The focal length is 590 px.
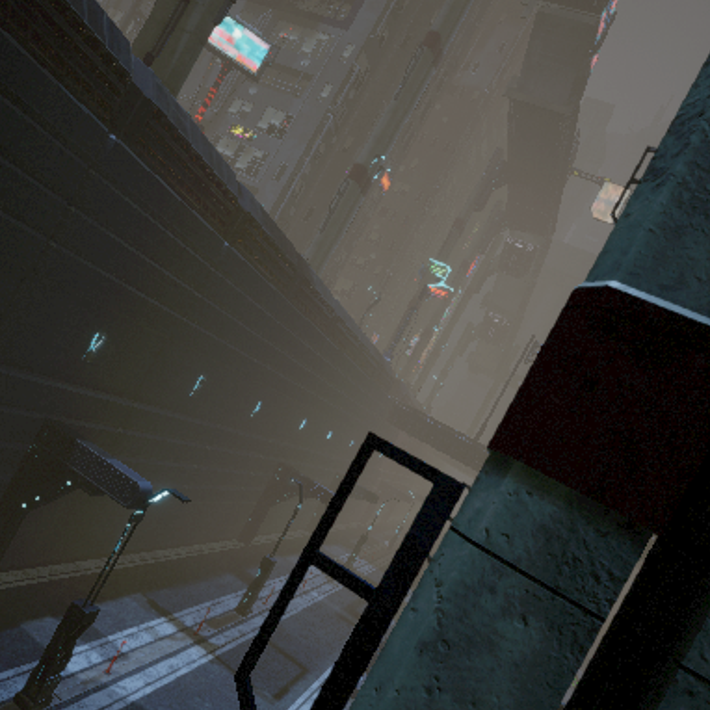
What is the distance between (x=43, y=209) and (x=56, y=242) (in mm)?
1079

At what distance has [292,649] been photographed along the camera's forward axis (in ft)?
72.7

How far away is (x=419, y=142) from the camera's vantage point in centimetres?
6566

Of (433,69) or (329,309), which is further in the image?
(433,69)

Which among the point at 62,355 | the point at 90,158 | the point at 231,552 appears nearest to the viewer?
the point at 90,158

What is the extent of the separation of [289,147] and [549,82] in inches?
884

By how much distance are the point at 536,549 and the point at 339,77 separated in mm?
41652

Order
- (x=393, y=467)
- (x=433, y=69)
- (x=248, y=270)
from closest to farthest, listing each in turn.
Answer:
(x=248, y=270), (x=433, y=69), (x=393, y=467)

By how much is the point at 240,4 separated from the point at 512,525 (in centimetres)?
4863

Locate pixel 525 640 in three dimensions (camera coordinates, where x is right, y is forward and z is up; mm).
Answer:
(889, 3110, -1519)

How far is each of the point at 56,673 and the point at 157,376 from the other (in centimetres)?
947

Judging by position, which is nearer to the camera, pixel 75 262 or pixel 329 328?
pixel 75 262

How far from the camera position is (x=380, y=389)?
4385cm

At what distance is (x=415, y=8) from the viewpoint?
155 ft

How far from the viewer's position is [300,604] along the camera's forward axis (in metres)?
27.4

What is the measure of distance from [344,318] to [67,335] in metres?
19.4

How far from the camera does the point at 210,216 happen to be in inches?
736

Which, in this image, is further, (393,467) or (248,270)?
(393,467)

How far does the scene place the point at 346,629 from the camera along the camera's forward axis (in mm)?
27648

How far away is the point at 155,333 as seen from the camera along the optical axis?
60.0 feet

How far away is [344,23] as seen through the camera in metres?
41.1

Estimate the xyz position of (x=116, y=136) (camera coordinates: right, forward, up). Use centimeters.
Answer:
(-573, 1419, 514)

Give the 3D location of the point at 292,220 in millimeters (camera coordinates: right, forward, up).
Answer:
(-4843, 45139, 9923)
